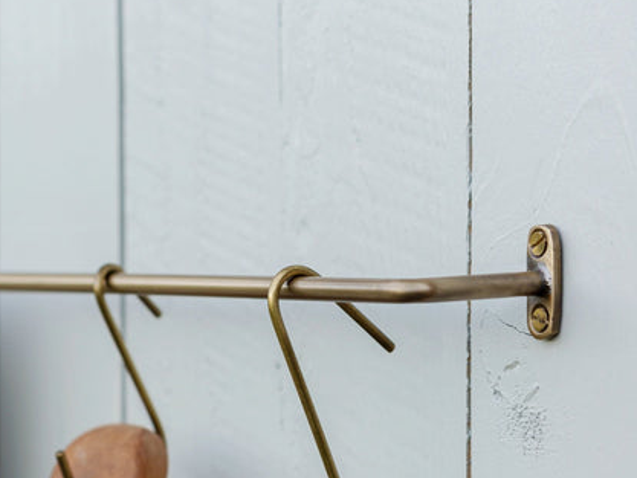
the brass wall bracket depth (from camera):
569 millimetres
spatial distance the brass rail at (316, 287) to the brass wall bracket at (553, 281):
63 millimetres
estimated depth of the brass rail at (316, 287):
568 millimetres
